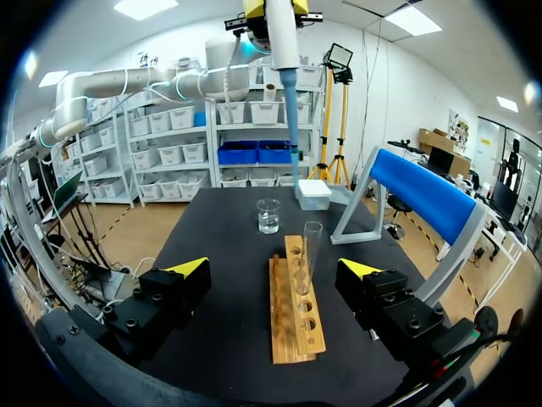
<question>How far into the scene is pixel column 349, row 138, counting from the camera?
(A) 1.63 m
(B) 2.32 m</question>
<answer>B</answer>
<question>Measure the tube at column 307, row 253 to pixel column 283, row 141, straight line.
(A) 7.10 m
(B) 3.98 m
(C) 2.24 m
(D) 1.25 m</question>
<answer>C</answer>
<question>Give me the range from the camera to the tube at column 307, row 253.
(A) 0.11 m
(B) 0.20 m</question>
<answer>B</answer>
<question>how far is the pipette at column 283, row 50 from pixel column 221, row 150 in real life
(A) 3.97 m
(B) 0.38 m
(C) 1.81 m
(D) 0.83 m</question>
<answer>C</answer>
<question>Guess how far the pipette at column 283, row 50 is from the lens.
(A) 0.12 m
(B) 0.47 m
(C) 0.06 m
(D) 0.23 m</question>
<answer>A</answer>
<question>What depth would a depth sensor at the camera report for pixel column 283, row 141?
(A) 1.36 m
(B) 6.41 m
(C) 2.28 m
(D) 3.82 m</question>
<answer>C</answer>
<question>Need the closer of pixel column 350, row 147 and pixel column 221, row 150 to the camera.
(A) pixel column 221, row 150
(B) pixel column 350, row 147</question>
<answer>A</answer>
